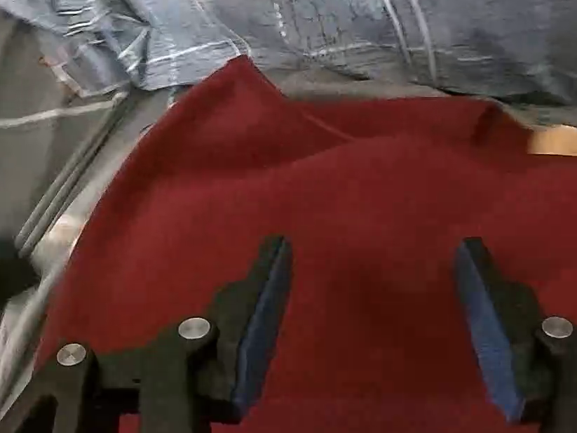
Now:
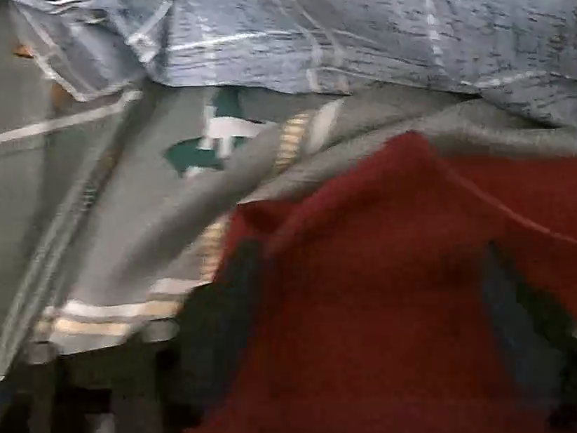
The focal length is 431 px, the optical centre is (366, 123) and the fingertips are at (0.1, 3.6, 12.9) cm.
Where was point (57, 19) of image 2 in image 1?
[70, 39]
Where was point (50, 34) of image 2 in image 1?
[65, 49]
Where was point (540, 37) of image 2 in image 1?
[346, 17]
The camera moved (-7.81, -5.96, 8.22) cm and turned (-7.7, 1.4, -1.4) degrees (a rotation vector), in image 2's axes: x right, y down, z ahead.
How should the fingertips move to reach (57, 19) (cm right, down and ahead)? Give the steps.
Same point in image 1: (70, 39)
Lens distortion: too large to triangulate
Depth by eye ≈ 22.2 cm
Right of the camera ≈ -20.2 cm
Down from the camera ≈ -6.8 cm
Offset = (right, down, depth) - fingertips = (-20.2, -6.8, 22.2) - (0.1, 3.6, 12.9) = (-20.3, -10.4, 9.3) cm
Between the fingers? no
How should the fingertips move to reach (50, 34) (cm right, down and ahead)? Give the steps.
Same point in image 1: (65, 49)
Lens distortion: too large to triangulate
Depth by eye ≈ 22.0 cm
Right of the camera ≈ -20.5 cm
Down from the camera ≈ -5.8 cm
Offset = (right, down, depth) - fingertips = (-20.5, -5.8, 22.0) - (0.1, 3.6, 12.9) = (-20.6, -9.4, 9.1) cm
Between the fingers? no
